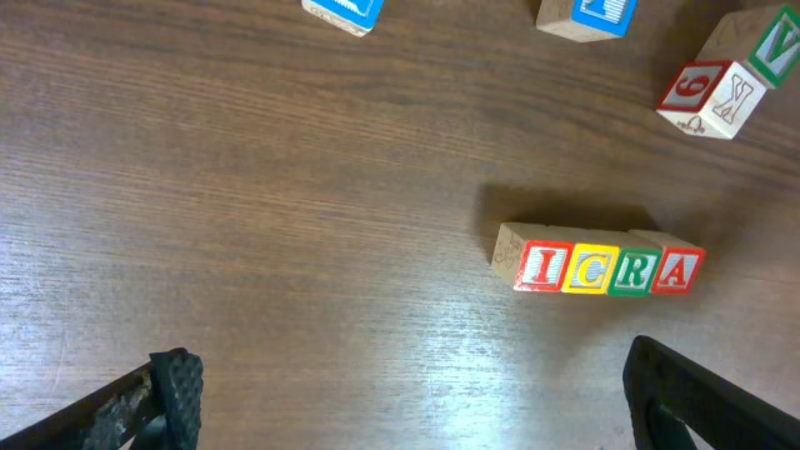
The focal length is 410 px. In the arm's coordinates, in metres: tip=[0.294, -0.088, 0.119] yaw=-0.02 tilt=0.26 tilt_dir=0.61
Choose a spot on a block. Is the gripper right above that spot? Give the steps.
Block: pixel (715, 93)
Where the gripper would land: (347, 216)
Error right in the picture ~ 0.187 m
Error up in the picture ~ 0.066 m
Picture right, in the arm's axes = (cos(yaw), sin(yaw)) = (cos(-0.02), sin(-0.02)) = (1.000, -0.020)
Picture up, in the arm's axes = (-sin(yaw), cos(yaw)) = (0.020, 1.000)
Move = error right * picture right + error up * picture up = 0.187 * (1.000, -0.020) + 0.066 * (0.020, 1.000) = (0.188, 0.062) m
Target = tip + move = (0.294, -0.088) + (0.188, 0.062) = (0.482, -0.026) m
Length of the move = sqrt(0.188**2 + 0.062**2) = 0.198 m
Lined up (within 0.02 m)? 0.198 >= 0.02, so no
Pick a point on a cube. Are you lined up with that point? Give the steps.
Cube: pixel (584, 20)
Where the gripper would land: (347, 216)
Error right in the picture ~ 0.105 m
Error up in the picture ~ 0.095 m
Picture right, in the arm's axes = (cos(yaw), sin(yaw)) = (cos(-0.02), sin(-0.02)) = (1.000, -0.020)
Picture up, in the arm's axes = (-sin(yaw), cos(yaw)) = (0.020, 1.000)
Move = error right * picture right + error up * picture up = 0.105 * (1.000, -0.020) + 0.095 * (0.020, 1.000) = (0.107, 0.093) m
Target = tip + move = (0.294, -0.088) + (0.107, 0.093) = (0.401, 0.005) m
Length of the move = sqrt(0.107**2 + 0.093**2) = 0.142 m
Lined up (within 0.02 m)? 0.142 >= 0.02, so no
